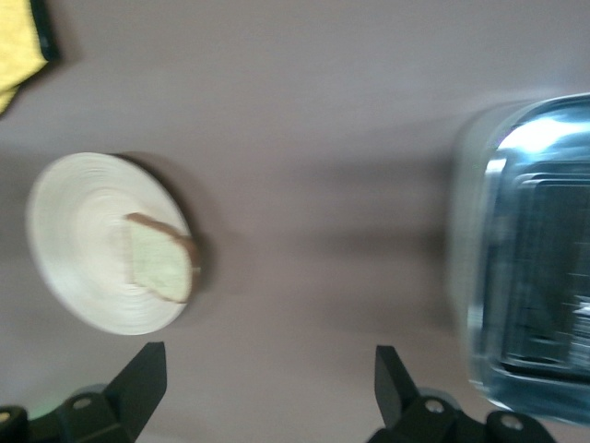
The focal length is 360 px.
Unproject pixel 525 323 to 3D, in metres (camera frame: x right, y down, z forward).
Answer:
(0.185, 0.081, 0.286)

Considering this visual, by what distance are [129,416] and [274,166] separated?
1.299 feet

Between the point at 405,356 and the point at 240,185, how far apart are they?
0.338 m

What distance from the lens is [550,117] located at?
23.3cm

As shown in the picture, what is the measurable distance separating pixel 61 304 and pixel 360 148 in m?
0.639

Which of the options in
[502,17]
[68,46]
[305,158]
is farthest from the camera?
[68,46]

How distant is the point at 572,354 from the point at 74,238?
0.685 meters

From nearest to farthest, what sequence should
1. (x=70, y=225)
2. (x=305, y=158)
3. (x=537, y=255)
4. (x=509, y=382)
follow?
(x=537, y=255)
(x=509, y=382)
(x=305, y=158)
(x=70, y=225)

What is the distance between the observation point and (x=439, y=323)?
477mm

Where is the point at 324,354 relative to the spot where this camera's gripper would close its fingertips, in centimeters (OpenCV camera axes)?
(5.3, 14.1, 37.8)

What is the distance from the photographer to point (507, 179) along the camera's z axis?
0.249 meters

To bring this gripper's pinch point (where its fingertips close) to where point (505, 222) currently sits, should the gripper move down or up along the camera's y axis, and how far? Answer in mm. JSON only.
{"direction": "up", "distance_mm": 60}

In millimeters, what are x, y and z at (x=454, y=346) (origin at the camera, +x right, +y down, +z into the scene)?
(213, 167, 479)

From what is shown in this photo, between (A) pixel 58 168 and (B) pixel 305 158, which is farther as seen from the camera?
(A) pixel 58 168

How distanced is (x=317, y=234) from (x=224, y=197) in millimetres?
147

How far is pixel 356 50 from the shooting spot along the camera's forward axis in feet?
1.373

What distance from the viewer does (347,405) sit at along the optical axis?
0.554 metres

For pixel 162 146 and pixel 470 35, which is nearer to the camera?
pixel 470 35

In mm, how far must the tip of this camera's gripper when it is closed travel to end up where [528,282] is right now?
224

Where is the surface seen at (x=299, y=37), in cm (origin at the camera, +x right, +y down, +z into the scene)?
(0.2, -22.6, 43.3)

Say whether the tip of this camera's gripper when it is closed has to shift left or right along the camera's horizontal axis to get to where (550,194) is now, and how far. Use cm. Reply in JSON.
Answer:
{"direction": "right", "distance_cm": 18.6}

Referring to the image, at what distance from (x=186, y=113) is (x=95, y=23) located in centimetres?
18.6

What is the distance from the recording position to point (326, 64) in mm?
432

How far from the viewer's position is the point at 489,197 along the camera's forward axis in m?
0.258

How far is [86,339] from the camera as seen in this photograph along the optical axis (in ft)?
2.266

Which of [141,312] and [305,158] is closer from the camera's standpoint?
[305,158]

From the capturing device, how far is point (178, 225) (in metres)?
0.520
